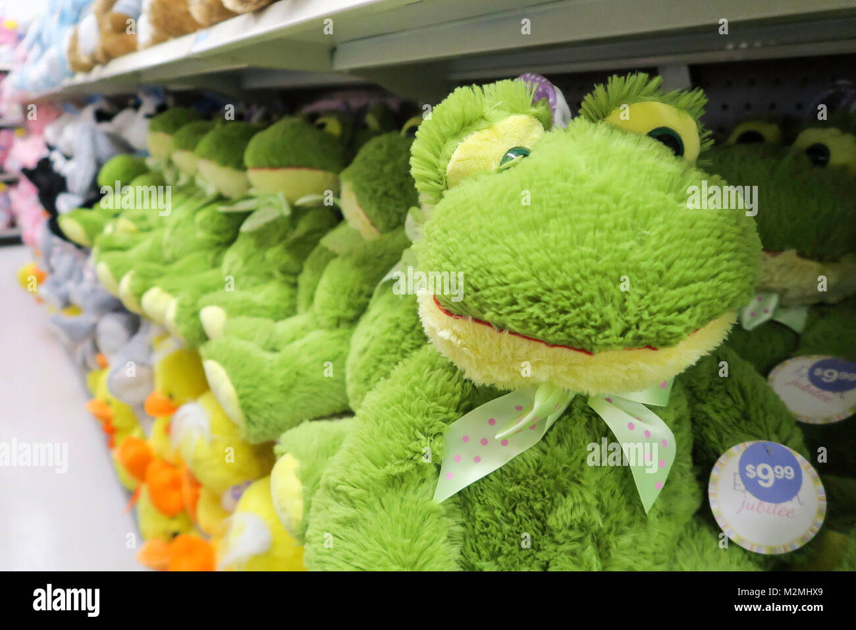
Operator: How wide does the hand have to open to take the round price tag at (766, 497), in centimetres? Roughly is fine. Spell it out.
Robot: eight centimetres
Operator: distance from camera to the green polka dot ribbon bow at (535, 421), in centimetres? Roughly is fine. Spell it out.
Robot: fifty-one centimetres
